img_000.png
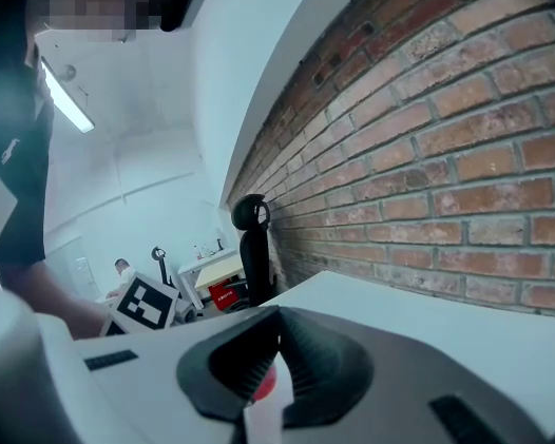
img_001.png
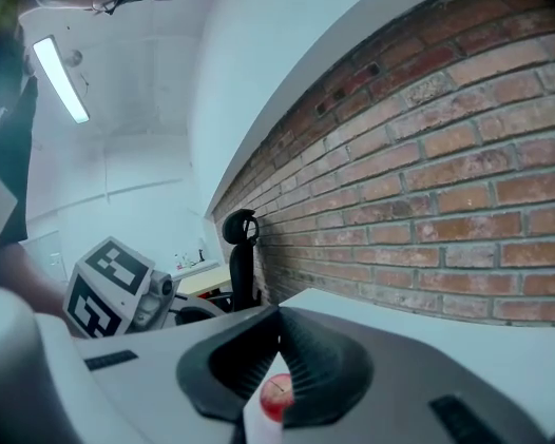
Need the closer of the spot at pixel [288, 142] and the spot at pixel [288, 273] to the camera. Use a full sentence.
Of the spot at pixel [288, 142] and the spot at pixel [288, 273], the camera is closer to the spot at pixel [288, 142].
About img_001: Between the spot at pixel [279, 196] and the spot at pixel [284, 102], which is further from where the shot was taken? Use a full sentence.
Of the spot at pixel [284, 102] and the spot at pixel [279, 196], the one sitting further away is the spot at pixel [279, 196].
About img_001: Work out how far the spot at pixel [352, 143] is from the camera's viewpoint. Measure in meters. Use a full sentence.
The spot at pixel [352, 143] sits 0.38 metres from the camera.
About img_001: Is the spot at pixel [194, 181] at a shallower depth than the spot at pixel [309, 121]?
no
